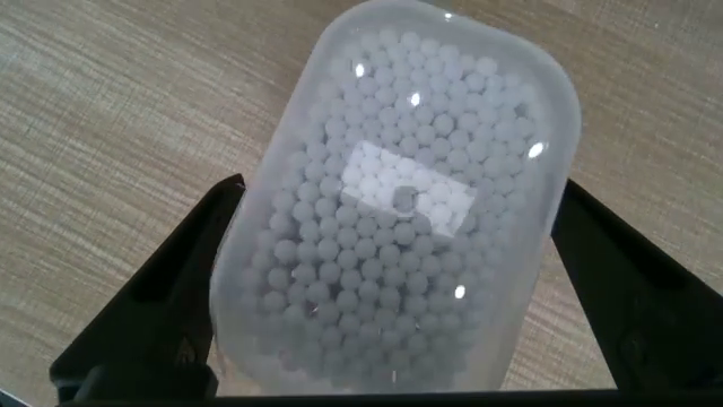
Q1. Camera distance of the spot at (548, 306)? I need it in millimetres. Digits only.
A1. 154

Q2. How far would I have to move to get from the spot at (172, 302) to the spot at (548, 306) in a straight line? I need it in millimetres. Digits only.
A2. 144

Q3. Let me know how far beyond the spot at (172, 302) the spot at (529, 349) sits along the viewing direction. I need it in millimetres. Digits only.
A3. 80

